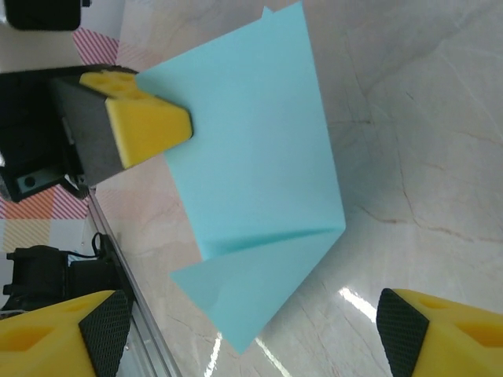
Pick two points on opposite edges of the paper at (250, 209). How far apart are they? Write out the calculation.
True size ~ 14.7 cm
Edges: (217, 39), (271, 317)
Size in pixels = sqrt((271 - 217)**2 + (317 - 39)**2) = 283 px
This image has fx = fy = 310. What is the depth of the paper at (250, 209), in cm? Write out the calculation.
Distance from the camera = focal length * true size / size in pixels = 310 * 14.7 / 283 = 16.1 cm
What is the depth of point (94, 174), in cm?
16.5
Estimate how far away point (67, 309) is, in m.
0.08
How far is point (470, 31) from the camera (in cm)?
12.9
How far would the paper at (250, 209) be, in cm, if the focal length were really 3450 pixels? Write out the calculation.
Distance from the camera = focal length * true size / size in pixels = 3450 * 14.7 / 283 = 179.2 cm
